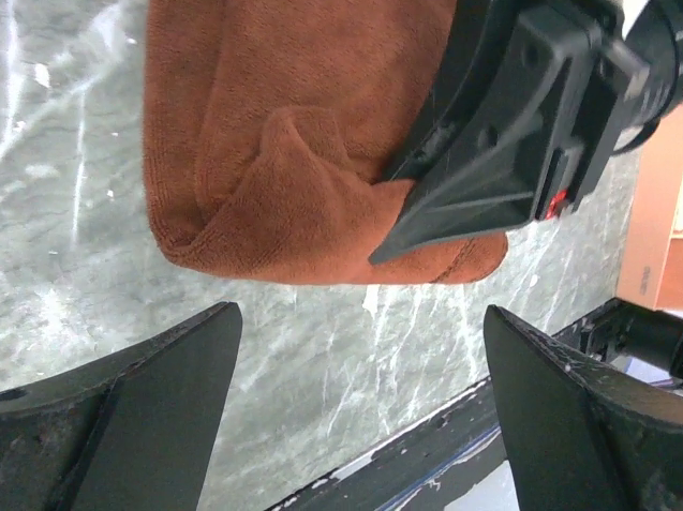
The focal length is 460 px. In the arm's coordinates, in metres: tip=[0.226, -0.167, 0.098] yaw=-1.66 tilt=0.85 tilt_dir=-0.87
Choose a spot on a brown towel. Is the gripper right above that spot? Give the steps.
Brown towel: pixel (288, 77)
Where the gripper would land: (290, 270)
Error right in the picture ≈ 0.016 m
Error up in the picture ≈ 0.073 m
Picture right, in the arm's axes = (cos(yaw), sin(yaw)) = (cos(-1.66), sin(-1.66)) = (-0.089, -0.996)
Picture up, in the arm's axes = (-sin(yaw), cos(yaw)) = (0.996, -0.089)
Move = error right × picture right + error up × picture up = 0.016 × (-0.089, -0.996) + 0.073 × (0.996, -0.089) = (0.071, -0.022) m
Goal = tip + move = (0.226, -0.167) + (0.071, -0.022) = (0.297, -0.189) m
Length of the move = √(0.071² + (-0.022)²) = 0.074 m
Lined up (within 0.02 m)? 0.074 ≥ 0.02, so no
